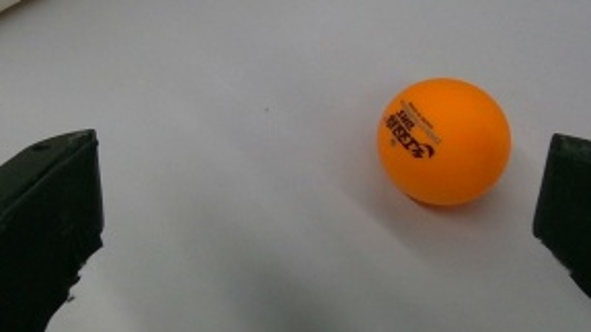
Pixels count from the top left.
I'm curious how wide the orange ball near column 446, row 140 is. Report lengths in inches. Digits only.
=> 1.5
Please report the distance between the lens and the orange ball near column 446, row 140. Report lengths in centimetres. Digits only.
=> 12.5
